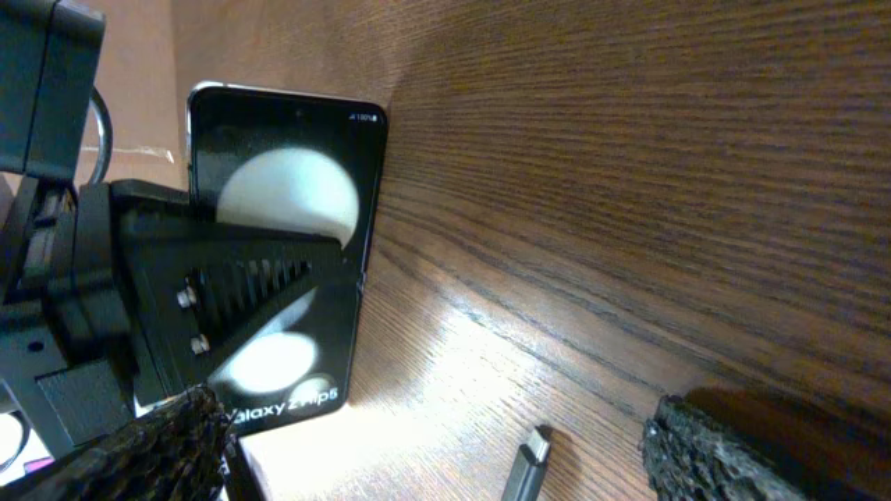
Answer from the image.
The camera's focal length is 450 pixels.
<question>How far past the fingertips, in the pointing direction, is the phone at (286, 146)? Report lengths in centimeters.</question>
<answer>Estimated 9.7 cm.</answer>
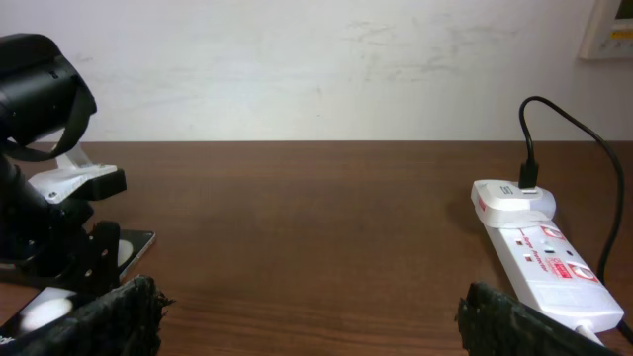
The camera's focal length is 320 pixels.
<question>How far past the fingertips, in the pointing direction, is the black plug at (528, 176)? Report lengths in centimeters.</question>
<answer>Estimated 23.3 cm.</answer>
